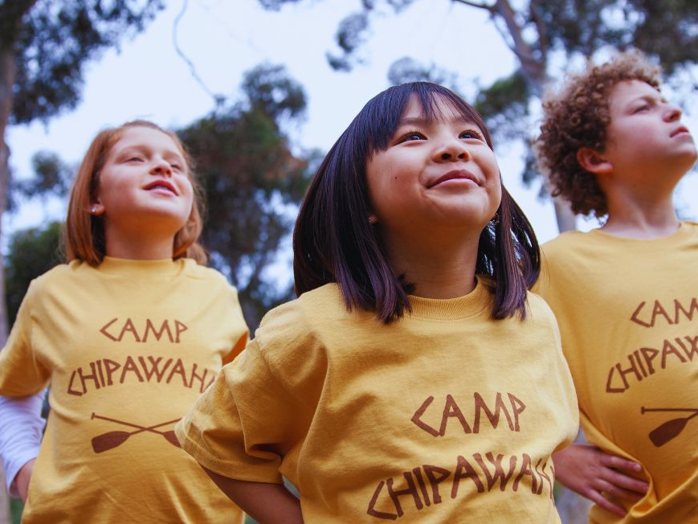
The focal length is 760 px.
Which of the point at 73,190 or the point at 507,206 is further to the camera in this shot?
the point at 73,190

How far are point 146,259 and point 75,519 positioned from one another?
0.72m

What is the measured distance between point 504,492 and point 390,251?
1.47 ft

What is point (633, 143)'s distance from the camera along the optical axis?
2067mm

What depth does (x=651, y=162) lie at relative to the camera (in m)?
2.02

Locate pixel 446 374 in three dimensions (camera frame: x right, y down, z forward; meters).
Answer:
(0.16, 0.18, 1.23)

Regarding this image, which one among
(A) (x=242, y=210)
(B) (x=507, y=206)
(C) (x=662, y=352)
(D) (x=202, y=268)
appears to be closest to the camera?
(B) (x=507, y=206)

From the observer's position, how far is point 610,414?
1.77 meters

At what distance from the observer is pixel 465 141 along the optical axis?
4.34 feet

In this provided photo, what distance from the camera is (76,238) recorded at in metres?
2.13

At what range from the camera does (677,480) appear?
1.69 m

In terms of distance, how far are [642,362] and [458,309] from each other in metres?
0.67

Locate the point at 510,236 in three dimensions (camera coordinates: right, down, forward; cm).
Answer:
(30, -5, 144)

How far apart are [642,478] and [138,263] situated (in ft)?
4.47

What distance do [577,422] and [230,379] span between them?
61 centimetres

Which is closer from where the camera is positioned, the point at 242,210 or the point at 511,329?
the point at 511,329

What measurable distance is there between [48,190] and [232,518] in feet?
51.0

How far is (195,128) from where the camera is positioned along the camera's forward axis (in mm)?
12519

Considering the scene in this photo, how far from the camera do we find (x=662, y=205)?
2060 millimetres

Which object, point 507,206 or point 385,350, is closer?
point 385,350

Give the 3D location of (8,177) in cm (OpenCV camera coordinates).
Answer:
(-429, -107, 945)

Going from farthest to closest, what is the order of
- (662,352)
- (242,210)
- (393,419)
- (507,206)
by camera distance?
(242,210), (662,352), (507,206), (393,419)

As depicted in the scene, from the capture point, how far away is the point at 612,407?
1.77 meters
